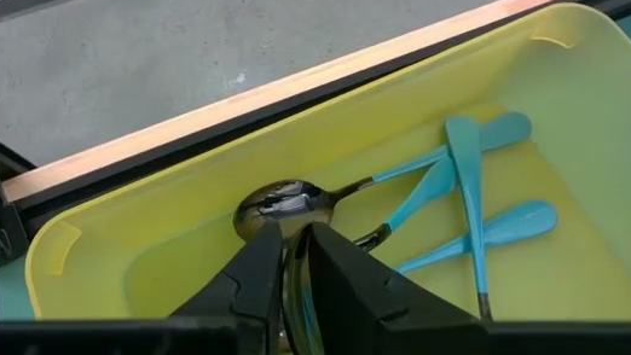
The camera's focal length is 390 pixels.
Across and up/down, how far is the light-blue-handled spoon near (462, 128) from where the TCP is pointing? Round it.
right by 10 cm / up by 0 cm
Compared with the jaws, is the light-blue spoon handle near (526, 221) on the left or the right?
right
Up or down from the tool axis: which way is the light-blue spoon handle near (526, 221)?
down
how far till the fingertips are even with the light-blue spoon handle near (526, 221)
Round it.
approximately 8 cm
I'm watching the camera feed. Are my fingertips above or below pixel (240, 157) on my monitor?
below
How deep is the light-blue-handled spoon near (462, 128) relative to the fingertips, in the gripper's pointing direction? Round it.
approximately 11 cm
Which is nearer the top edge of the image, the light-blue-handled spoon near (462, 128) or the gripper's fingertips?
the light-blue-handled spoon near (462, 128)
